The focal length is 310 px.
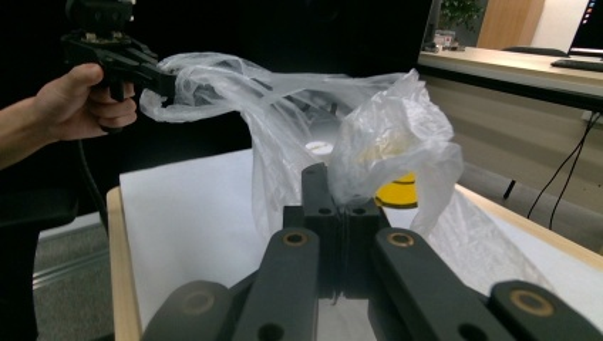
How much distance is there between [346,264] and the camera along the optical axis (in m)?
0.084

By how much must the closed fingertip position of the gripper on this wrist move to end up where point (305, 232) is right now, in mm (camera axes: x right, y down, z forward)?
(-8, 8, -39)

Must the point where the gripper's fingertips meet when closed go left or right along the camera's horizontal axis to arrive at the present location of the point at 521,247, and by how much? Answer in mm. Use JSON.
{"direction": "right", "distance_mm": 293}

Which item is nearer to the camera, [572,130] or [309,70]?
[572,130]

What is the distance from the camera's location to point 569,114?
1223 mm

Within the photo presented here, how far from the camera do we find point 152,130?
131.6 cm

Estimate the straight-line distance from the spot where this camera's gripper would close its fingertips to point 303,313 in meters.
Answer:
0.065

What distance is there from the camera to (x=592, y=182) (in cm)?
122.6

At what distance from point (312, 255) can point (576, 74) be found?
1.604m

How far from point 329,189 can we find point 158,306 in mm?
314

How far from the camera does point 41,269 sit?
1.280 meters

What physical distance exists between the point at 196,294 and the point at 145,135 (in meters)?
1.425

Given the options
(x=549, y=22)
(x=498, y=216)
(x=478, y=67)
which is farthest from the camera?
(x=549, y=22)

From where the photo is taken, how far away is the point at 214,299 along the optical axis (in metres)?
0.052

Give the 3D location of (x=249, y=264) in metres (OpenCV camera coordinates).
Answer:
(-0.064, 0.118, 0.383)

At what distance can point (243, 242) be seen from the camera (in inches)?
16.54

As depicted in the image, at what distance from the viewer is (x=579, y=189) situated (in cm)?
126.5

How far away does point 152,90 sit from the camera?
0.300 meters

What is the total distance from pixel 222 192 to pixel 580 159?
56.92 inches

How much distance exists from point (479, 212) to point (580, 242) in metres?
1.431

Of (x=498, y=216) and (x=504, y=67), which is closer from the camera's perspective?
(x=498, y=216)

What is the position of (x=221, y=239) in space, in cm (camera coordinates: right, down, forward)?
(-10.9, 9.5, 42.4)

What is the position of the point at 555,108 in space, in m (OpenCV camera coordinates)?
(1.041, -0.252, 1.255)

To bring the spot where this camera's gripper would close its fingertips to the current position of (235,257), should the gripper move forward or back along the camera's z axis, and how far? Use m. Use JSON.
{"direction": "forward", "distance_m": 0.281}

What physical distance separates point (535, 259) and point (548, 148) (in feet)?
3.937

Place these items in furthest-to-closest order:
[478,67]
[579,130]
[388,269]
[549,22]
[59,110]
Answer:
[549,22] > [478,67] > [579,130] > [59,110] > [388,269]

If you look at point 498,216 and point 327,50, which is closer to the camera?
point 498,216
